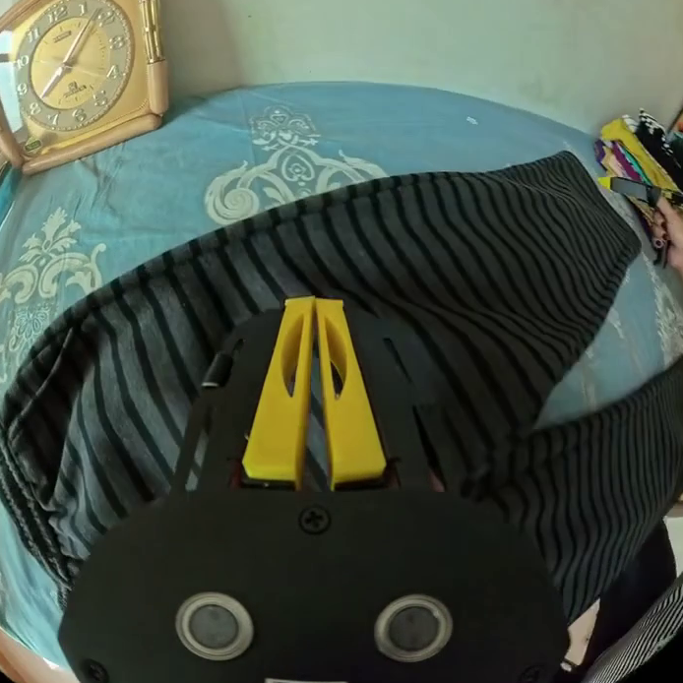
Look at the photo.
Prompt: What's the camera's distance to the point at (187, 307) (centimetres)?
Response: 33.2 centimetres

Prompt: Give me the depth of the point at (525, 181). Answer in centimetres.
Response: 54.5 centimetres

Prompt: Give me the depth of the point at (383, 208). Answer in centimetres.
Response: 41.2 centimetres

Prompt: Estimate depth: the point at (403, 267). Answer in centimetres.
Response: 40.3 centimetres

Prompt: Which is the more distant of the point at (224, 89) and the point at (349, 263)?
Response: the point at (224, 89)

Prompt: How far would I have to move to get from the point at (224, 89) to the point at (341, 155) in a straight line (centimetres)?
Response: 50.0 centimetres

Prompt: Is the point at (341, 155) more than 80 centimetres from where the picture was taken? Yes or no?
Response: no

